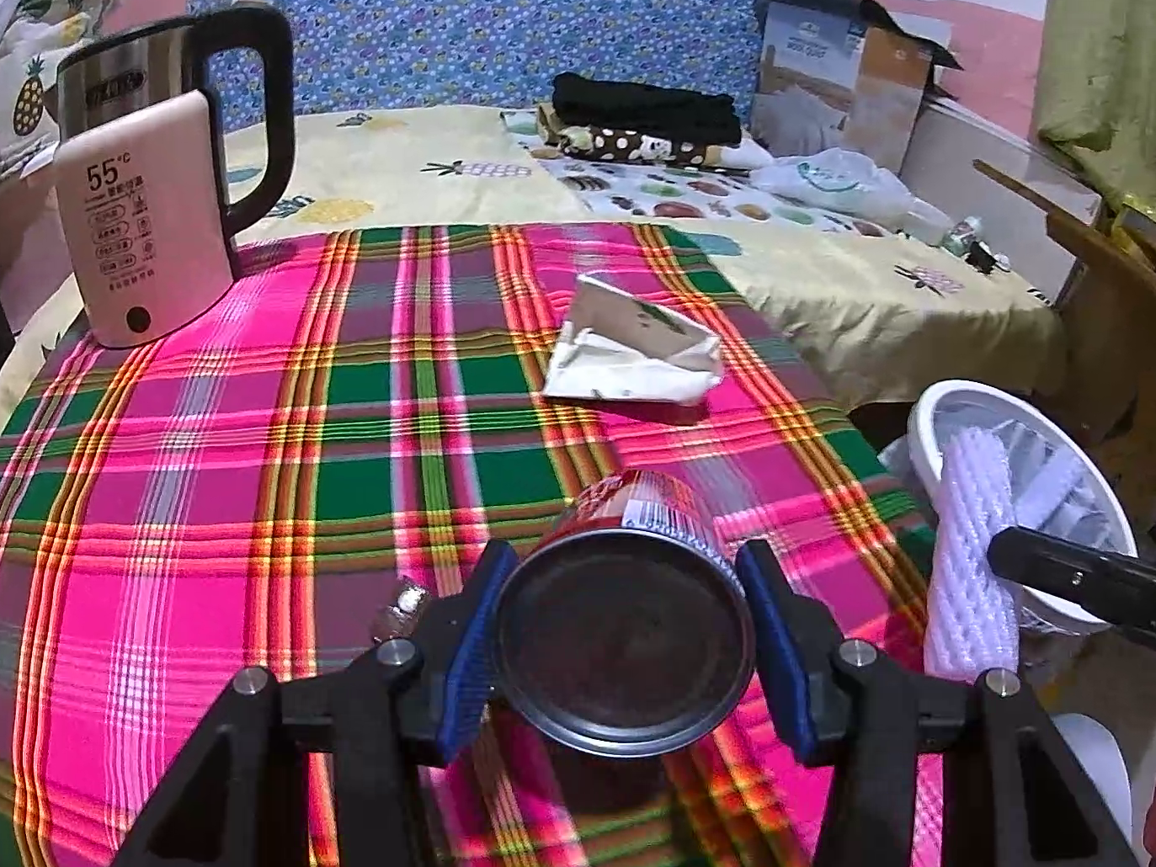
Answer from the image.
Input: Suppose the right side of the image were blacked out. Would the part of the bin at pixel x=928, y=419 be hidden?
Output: yes
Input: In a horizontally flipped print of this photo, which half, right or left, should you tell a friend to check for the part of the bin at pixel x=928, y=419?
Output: left
